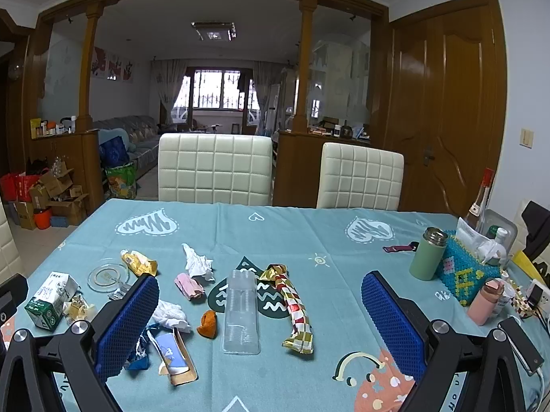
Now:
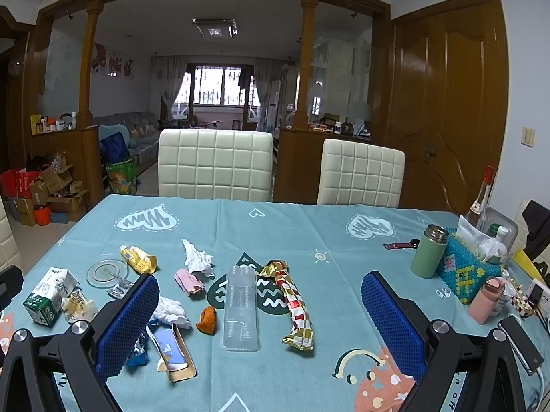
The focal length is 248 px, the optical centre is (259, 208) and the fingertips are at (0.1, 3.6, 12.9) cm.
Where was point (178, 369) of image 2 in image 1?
[179, 373]
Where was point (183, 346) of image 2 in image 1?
[184, 350]
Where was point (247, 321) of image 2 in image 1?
[247, 325]
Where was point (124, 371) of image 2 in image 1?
[125, 373]
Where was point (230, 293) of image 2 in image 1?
[230, 297]
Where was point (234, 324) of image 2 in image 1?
[235, 328]
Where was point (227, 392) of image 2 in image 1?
[228, 395]
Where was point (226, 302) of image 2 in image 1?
[227, 306]
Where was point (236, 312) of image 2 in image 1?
[236, 316]
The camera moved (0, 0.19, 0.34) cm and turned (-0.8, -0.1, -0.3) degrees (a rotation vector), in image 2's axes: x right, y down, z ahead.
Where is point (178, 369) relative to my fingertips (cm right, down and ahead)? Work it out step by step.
In image 1: (179, 373)
Lens distortion: too large to triangulate
Depth ≈ 23.9 cm
Right of the camera ≈ -9.8 cm
Down from the camera ≈ 19.4 cm
From the fingertips = (right, down, depth) - fingertips = (-9.8, 19.4, 23.9) - (0.1, 3.6, 12.9) = (-9.9, 15.8, 11.0) cm
Between the fingers? no
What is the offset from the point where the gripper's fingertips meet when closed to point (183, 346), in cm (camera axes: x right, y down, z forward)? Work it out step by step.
In image 1: (184, 350)
Lens distortion: too large to triangulate
Depth ≈ 27.3 cm
Right of the camera ≈ -9.9 cm
Down from the camera ≈ 17.9 cm
From the fingertips = (right, down, depth) - fingertips = (-9.9, 17.9, 27.3) - (0.1, 3.6, 12.9) = (-10.0, 14.3, 14.4) cm
Between the fingers? no
